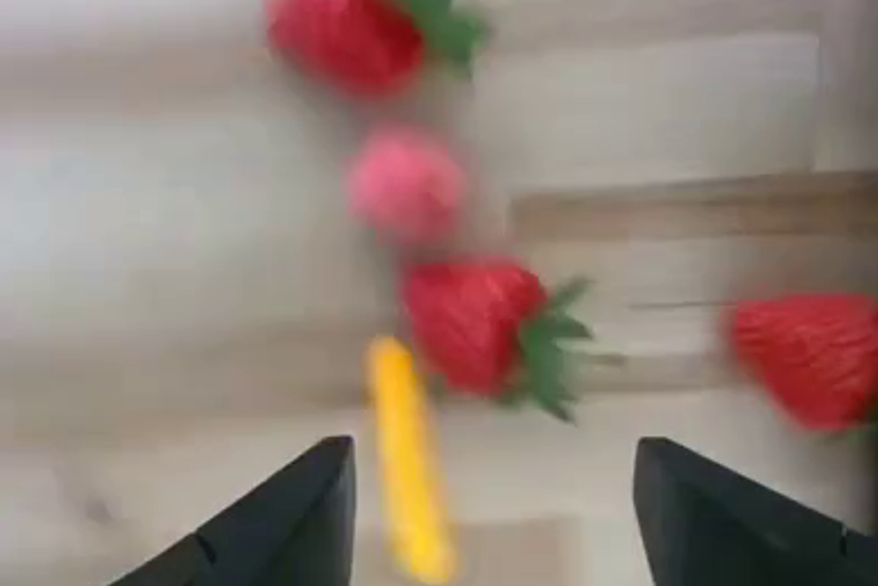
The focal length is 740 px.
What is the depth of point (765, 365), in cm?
17.8
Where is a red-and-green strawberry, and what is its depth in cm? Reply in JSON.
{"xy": [365, 16], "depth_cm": 14.1}
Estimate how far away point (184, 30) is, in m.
0.164
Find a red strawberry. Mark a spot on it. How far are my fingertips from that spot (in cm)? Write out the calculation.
Where the fingertips would meet: at (517, 471), depth ~ 10.9 cm
Red strawberry: at (818, 342), depth ~ 16.7 cm
Ahead = object depth - fingertip depth = 16.7 - 10.9 = 5.8 cm
Right of the fingertips ~ 7.4 cm
Down from the fingertips ~ -1.9 cm
Straight-line distance = sqrt(ahead**2 + right**2 + down**2) = sqrt(5.8**2 + 7.4**2 + (-1.9)**2) = 9.6 cm
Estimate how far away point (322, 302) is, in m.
0.183
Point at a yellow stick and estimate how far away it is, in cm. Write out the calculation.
Pixel: (426, 553)
Opposite edges: (381, 337), (431, 583)
Span in the image = sqrt((431 - 381)**2 + (583 - 337)**2) = 251 px
Actual span ~ 6.7 cm
Depth = focal length * actual span / span in the image = 740 * 6.7 / 251 = 19.8 cm
